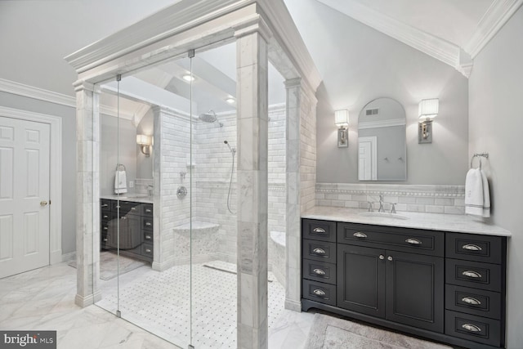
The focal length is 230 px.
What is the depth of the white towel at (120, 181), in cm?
238.9
